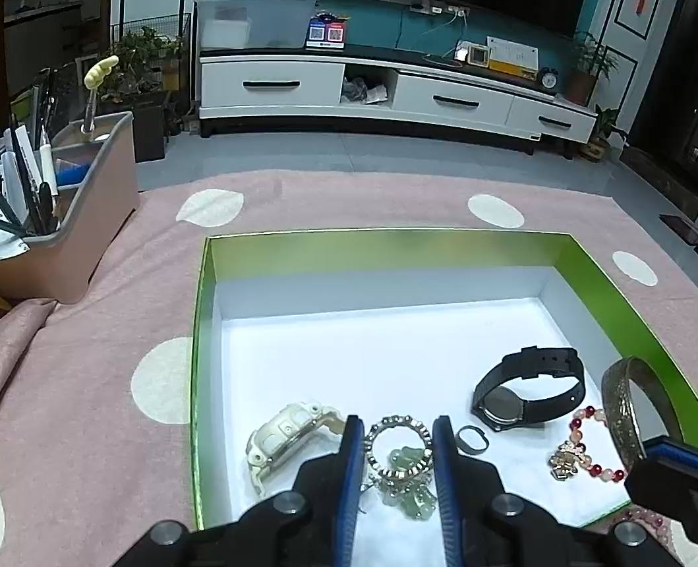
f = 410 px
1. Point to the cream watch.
(283, 436)
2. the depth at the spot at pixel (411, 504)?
7.5 in
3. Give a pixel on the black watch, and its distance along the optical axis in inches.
(528, 390), 10.2 in
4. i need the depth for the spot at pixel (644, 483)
3.1 in
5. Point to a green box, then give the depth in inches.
(626, 308), 9.3 in
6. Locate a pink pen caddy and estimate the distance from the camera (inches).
(66, 222), 9.9 in
